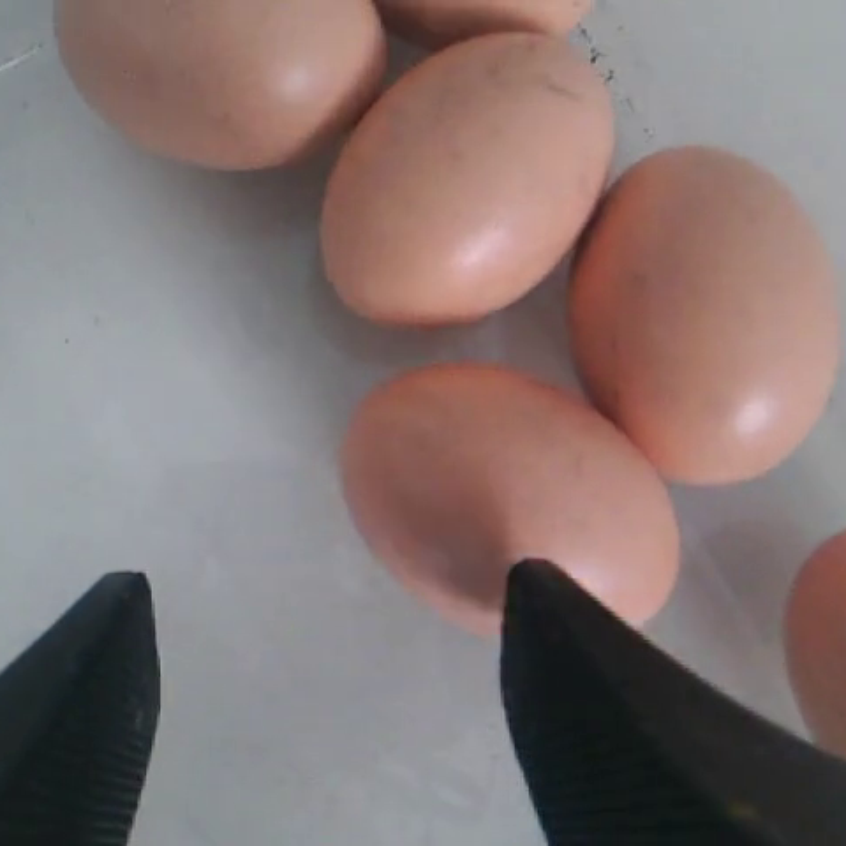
What's the z-distance of the smooth brown egg at (x=834, y=617) from the camera?
A) 31 cm B) 14 cm
=> B)
For alignment with the smooth brown egg at (x=834, y=617), would you move the gripper left or right?
A) left B) right
=> B)
